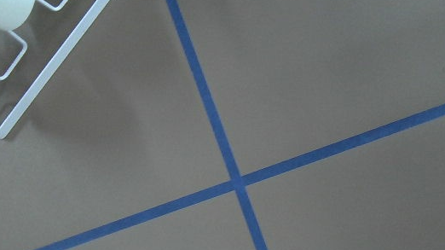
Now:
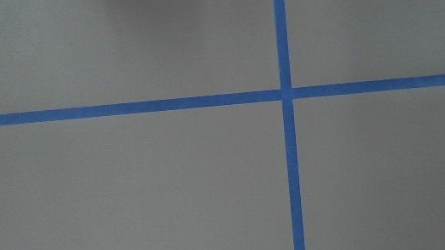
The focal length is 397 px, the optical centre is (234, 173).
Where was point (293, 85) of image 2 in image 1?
[242, 174]
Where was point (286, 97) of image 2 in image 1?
[237, 186]
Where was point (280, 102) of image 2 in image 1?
[233, 192]
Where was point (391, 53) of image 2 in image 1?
[328, 118]
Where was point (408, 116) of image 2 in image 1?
[362, 174]
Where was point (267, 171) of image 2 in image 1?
out of view
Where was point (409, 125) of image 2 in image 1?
[366, 182]
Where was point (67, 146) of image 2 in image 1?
out of view
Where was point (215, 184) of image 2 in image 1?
out of view
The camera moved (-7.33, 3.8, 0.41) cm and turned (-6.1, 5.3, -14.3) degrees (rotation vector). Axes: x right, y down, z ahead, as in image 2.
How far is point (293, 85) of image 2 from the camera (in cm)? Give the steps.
Match in image 1: (242, 174)
Lens distortion: small
With the camera's turn undone = (242, 174) rotated by (6.1, -5.3, 14.3) degrees = (210, 129)
Parallax in x = 210 - 293 = -83 px
Pixels from centre = 210 - 234 = -24 px
Depth = (focal length · move right - pixels from centre · move ahead) / parallax = (397 · (-7.33) - (-24) · 0.41) / (-83) = (-2910.01 - (-9.84)) / (-83) = -2900.17 / (-83) = 34.9 cm
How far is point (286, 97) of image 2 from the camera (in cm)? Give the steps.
Match in image 1: (237, 186)
Lens distortion: small
With the camera's turn undone = (237, 186) rotated by (6.1, -5.3, 14.3) degrees = (202, 140)
Parallax in x = 202 - 286 = -84 px
Pixels from centre = 202 - 234 = -32 px
Depth = (focal length · move right - pixels from centre · move ahead) / parallax = (397 · (-7.33) - (-32) · 0.41) / (-84) = (-2910.01 - (-13.12)) / (-84) = -2896.89 / (-84) = 34.5 cm
